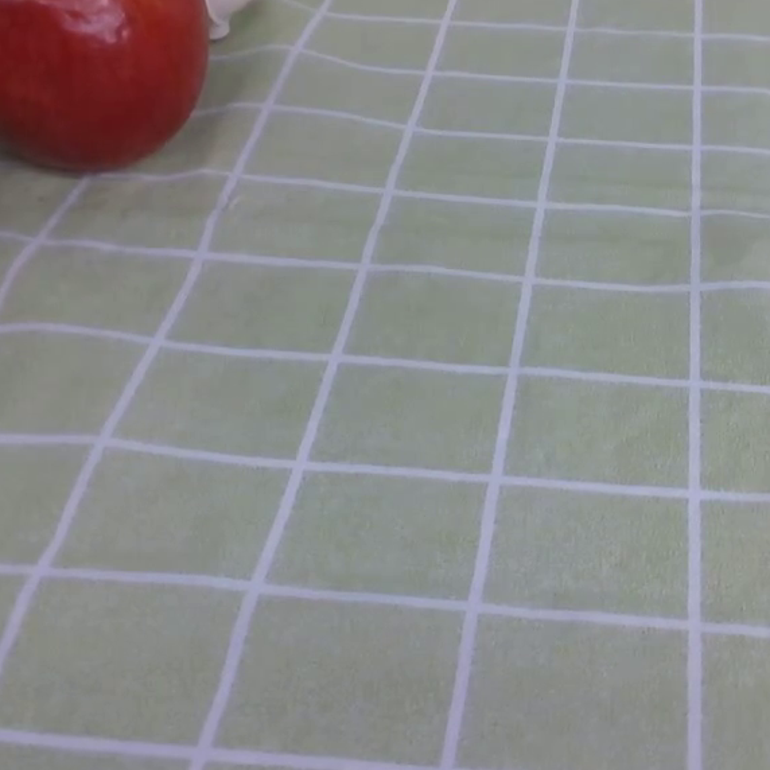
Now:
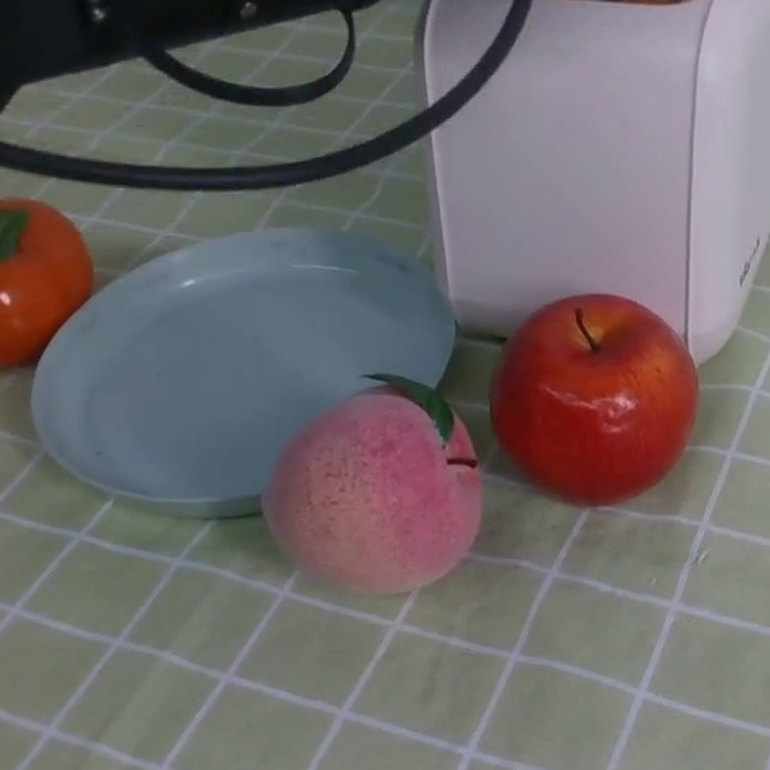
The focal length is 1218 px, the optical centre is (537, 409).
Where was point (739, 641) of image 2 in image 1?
[283, 278]
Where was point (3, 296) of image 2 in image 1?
out of view
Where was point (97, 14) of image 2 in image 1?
moved
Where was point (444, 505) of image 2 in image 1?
out of view
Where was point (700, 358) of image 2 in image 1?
out of view
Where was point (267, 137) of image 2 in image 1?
out of view
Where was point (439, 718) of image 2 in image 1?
out of view
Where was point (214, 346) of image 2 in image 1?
out of view
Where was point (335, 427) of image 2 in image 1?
out of view
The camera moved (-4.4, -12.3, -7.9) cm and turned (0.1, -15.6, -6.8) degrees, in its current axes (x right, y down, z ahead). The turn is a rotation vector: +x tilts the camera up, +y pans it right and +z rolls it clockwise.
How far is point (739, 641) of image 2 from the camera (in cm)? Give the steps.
In image 1: (283, 278)
Lens distortion: small
Without the rotation = (283, 278) rotated by (-0.1, 15.6, 6.8) degrees = (634, 273)
Disparity in y = 273 - 641 = -368 px
Pixels from centre = 273 - 409 = -136 px
Depth = (focal length * move down - pixels from centre * move ahead) / disparity = (1218 * (-12.3) - (-136) * (-7.9)) / (-368) = (-14981.4 - 1074.4) / (-368) = -16055.8 / (-368) = 43.6 cm
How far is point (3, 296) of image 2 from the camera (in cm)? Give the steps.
In image 1: out of view, so can't triangulate
Depth by eye ~ 55.2 cm
